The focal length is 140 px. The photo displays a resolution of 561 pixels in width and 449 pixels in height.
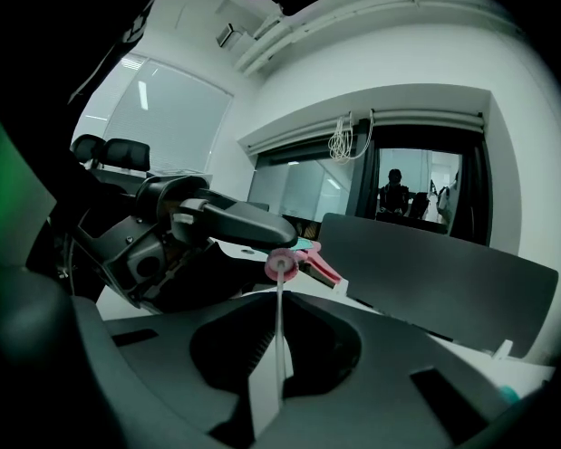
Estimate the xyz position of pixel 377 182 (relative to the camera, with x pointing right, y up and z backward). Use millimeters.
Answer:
(680, 295, -823)

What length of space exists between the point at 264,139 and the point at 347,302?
5.100 feet

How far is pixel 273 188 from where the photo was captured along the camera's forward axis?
5.424 ft

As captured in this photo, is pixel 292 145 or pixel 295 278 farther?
pixel 292 145

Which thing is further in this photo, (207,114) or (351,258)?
(207,114)

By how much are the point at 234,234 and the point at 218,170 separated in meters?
1.64

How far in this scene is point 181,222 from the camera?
0.330 feet

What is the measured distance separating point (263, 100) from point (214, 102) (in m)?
0.56

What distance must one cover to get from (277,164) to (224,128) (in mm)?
770

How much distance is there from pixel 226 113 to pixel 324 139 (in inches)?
46.85

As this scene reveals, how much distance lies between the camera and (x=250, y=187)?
1.79 m

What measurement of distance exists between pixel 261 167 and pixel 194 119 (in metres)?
0.99

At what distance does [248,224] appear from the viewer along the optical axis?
0.10 m

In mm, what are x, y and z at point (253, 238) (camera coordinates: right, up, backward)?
(-20, -10, -99)

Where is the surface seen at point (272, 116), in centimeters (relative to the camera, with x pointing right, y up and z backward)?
(-7.2, 97.1, -103.9)

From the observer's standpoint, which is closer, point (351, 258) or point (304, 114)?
point (351, 258)

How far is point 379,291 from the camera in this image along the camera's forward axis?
303 millimetres

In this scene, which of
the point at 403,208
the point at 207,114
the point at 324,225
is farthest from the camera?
the point at 207,114

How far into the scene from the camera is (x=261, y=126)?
113.4 cm

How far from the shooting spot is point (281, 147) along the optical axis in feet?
4.74

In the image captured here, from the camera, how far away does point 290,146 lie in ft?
4.51

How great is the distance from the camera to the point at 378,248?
0.33 metres

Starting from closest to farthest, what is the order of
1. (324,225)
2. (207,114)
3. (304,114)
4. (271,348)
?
(271,348), (324,225), (304,114), (207,114)
